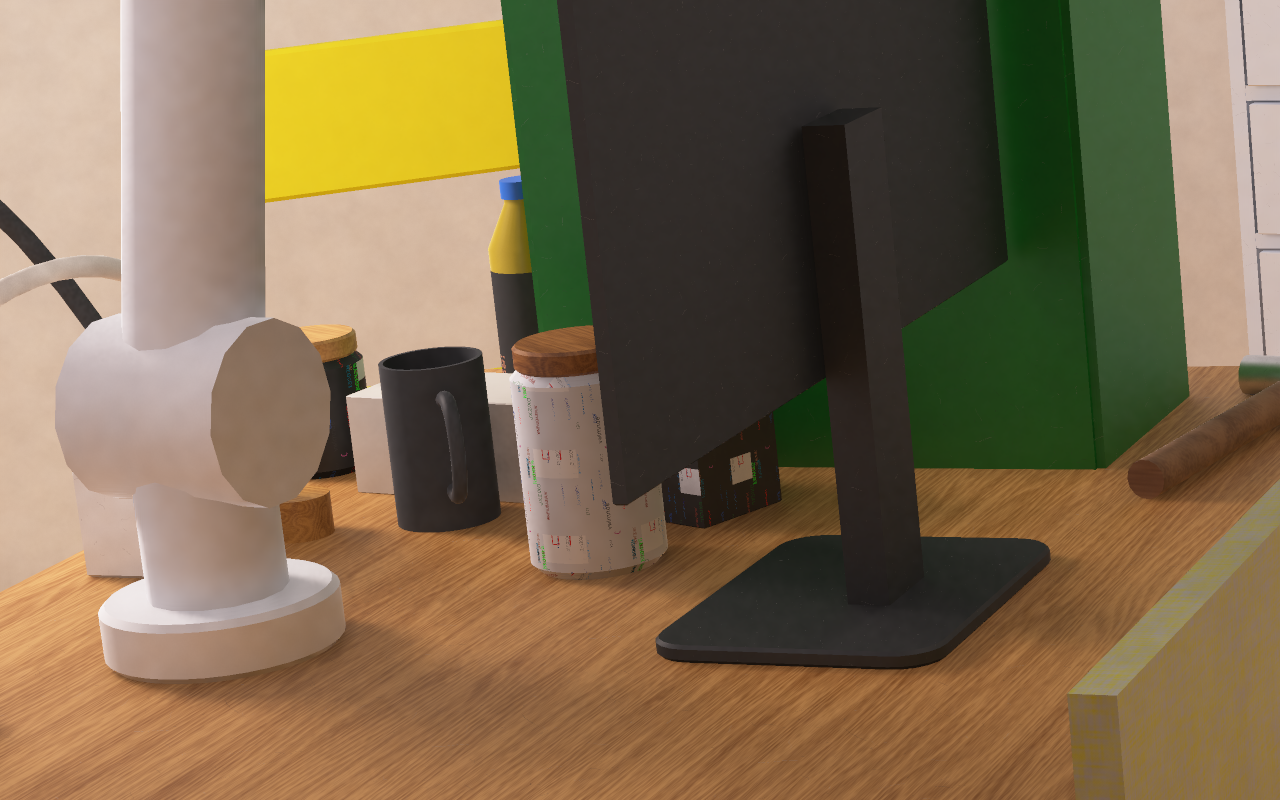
Is the mug at (440,439) less than 9.7 feet from the camera?
(A) Yes
(B) No
A
How far off is the surface at (451,383) from whoever took this picture?
(A) 28.1 feet
(B) 14.4 feet
(C) 3.8 feet
(D) 7.3 feet
D
Give the depth of the cylinder at (307,515) relative to the camera.
(A) 12.0 feet
(B) 19.4 feet
(C) 7.4 feet
(D) 31.4 feet
C
